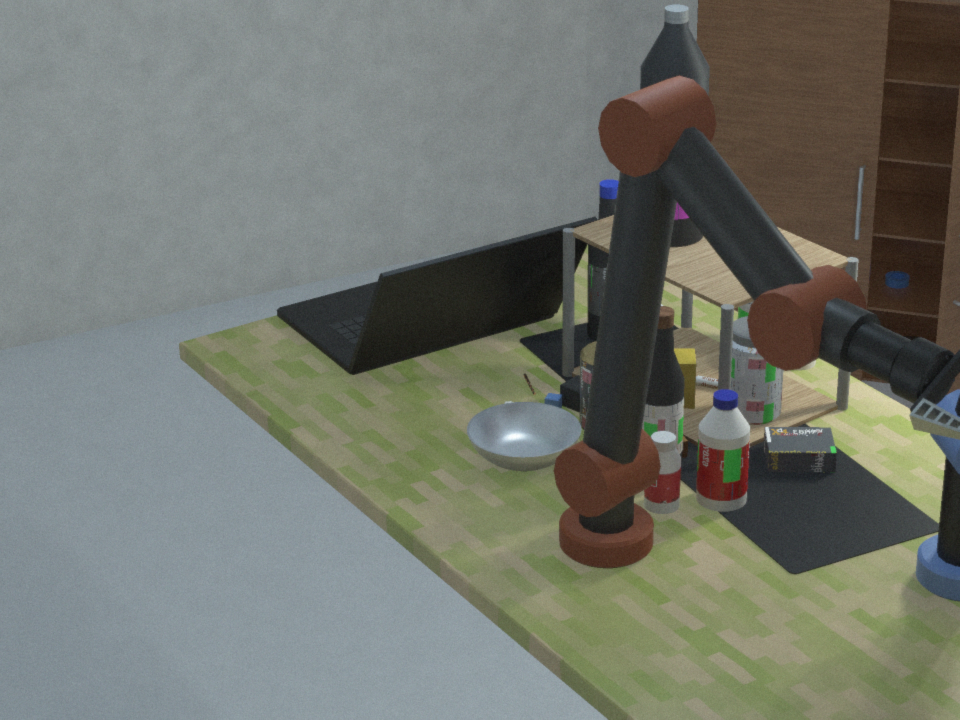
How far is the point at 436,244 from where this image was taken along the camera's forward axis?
18.427 feet

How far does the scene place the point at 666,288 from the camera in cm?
324.7

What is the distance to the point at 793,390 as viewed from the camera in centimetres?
293.5

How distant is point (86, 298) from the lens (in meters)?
5.226

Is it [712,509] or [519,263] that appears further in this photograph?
[519,263]

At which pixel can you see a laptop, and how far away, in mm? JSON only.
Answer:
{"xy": [438, 302], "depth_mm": 2965}

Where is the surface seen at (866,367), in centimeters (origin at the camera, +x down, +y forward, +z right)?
(0.8, 220.0, 39.1)

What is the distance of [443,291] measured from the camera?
294.8 centimetres

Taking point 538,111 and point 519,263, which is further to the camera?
point 538,111

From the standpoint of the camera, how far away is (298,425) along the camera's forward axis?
288.3cm

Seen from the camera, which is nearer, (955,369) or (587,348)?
(955,369)

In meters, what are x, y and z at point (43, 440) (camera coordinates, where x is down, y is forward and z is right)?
(0.177, 4.780, -0.961)

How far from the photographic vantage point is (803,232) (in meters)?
4.850

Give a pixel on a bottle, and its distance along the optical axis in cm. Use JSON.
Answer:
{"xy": [723, 455], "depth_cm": 263.2}

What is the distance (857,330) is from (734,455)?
1.504 ft

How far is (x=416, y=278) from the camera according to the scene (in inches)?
113.57

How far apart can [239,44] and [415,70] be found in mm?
477

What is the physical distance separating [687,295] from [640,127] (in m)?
0.840

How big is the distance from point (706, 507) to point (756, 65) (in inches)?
87.42
